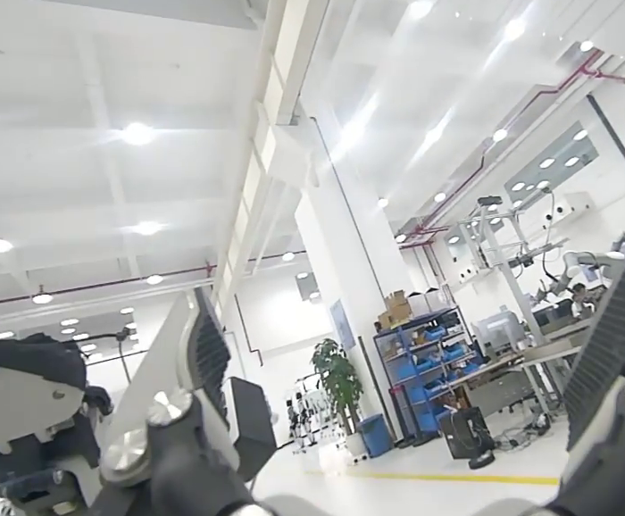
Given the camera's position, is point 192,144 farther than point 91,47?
Yes

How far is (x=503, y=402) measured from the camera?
4.103 meters

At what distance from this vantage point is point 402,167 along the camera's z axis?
7.227m

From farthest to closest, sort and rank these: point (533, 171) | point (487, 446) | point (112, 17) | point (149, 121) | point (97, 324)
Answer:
point (97, 324) → point (533, 171) → point (149, 121) → point (112, 17) → point (487, 446)

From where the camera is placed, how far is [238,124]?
6.331 m

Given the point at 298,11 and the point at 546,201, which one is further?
the point at 546,201

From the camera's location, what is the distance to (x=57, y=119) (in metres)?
5.442

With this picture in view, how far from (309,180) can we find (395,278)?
203.9cm

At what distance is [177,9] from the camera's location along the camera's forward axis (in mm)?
4718

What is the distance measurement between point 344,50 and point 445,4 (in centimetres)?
139.9

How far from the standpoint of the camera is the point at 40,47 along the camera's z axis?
184.03 inches

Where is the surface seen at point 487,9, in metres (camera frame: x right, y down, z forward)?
(2.306, -3.265, 4.819)

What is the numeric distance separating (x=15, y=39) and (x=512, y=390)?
6.151m

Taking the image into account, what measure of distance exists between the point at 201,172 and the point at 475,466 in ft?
19.031

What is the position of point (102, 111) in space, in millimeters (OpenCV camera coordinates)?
(-2393, -1760, 5478)

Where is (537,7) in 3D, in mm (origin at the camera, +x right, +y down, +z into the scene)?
(3069, -3427, 4867)

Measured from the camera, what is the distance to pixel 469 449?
360.4cm

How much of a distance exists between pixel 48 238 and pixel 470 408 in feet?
22.079

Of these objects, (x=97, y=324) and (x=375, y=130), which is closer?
(x=375, y=130)

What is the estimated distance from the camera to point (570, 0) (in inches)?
188.98

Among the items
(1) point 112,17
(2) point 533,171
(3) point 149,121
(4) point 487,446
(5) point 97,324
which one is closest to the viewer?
(4) point 487,446

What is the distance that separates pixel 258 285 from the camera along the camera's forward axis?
8.556m

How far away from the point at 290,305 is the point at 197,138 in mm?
3547
